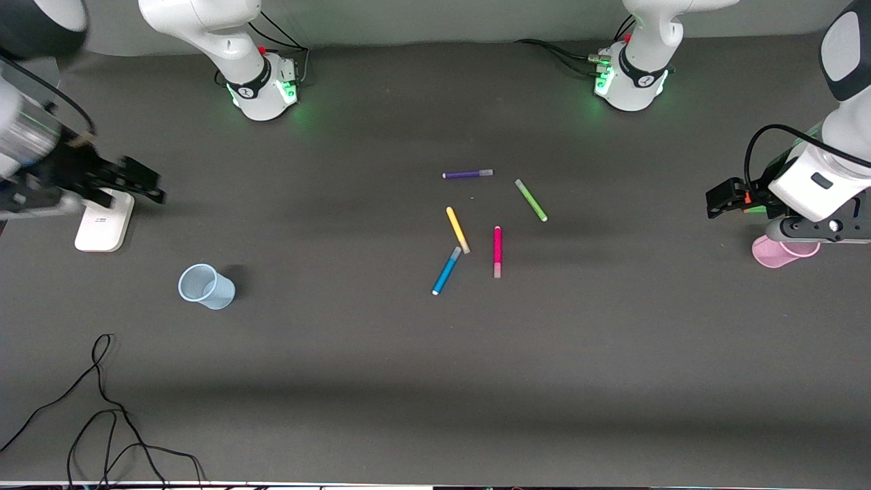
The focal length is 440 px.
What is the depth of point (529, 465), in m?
0.933
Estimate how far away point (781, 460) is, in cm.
91.0
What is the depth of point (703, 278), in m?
1.054
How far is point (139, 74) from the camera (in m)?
1.355
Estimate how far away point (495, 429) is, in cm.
96.2
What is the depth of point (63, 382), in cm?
103.6
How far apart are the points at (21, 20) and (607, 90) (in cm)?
118.9
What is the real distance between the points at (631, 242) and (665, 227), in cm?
9.7
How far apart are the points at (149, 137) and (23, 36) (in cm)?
90.5
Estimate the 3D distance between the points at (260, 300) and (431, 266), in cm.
42.1
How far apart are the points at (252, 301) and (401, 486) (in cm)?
54.6
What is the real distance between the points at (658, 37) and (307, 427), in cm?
117.4
